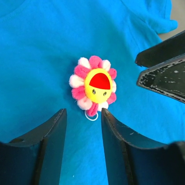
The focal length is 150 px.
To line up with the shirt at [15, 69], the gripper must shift left.
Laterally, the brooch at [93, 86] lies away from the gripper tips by 1.2 cm to the right.
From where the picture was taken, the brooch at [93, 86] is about 16.6 cm away.
